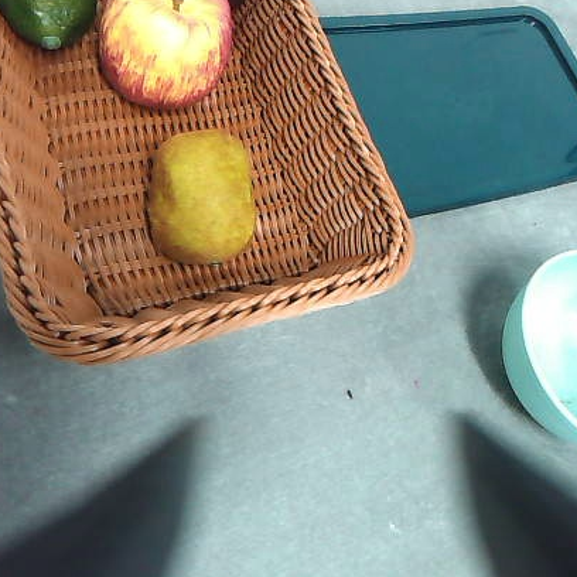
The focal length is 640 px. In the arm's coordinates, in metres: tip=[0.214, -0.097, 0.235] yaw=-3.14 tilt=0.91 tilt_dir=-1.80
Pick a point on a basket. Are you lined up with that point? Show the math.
Basket: at (10, 219)
Going straight down, the gripper lands at: (201, 558)
Error right in the image ≈ -0.102 m
Error up in the image ≈ 0.122 m
Image right, in the arm's axes = (cos(yaw), sin(yaw)) = (cos(-3.14), sin(-3.14)) = (-1.000, -0.002)
Image up, in the arm's axes = (-sin(yaw), cos(yaw)) = (0.002, -1.000)
Move = error right × image right + error up × image up = -0.102 × (-1.000, -0.002) + 0.122 × (0.002, -1.000) = (0.102, -0.122) m
Target = tip + move = (0.214, -0.097) + (0.102, -0.122) = (0.316, -0.219) m
Length of the move = √(0.102² + (-0.122)²) = 0.159 m
Lined up (within 0.02 m)? 0.159 ≥ 0.02, so no
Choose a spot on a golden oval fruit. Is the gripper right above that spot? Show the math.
Golden oval fruit: at (202, 197)
Going straight down, the gripper lands at: (201, 558)
Error right in the image ≈ -0.024 m
Error up in the image ≈ 0.155 m
Image right, in the arm's axes = (cos(yaw), sin(yaw)) = (cos(-3.14), sin(-3.14)) = (-1.000, -0.002)
Image up, in the arm's axes = (-sin(yaw), cos(yaw)) = (0.002, -1.000)
Move = error right × image right + error up × image up = -0.024 × (-1.000, -0.002) + 0.155 × (0.002, -1.000) = (0.024, -0.155) m
Target = tip + move = (0.214, -0.097) + (0.024, -0.155) = (0.238, -0.252) m
Length of the move = √(0.024² + (-0.155)²) = 0.157 m
Lined up (within 0.02 m)? 0.157 ≥ 0.02, so no
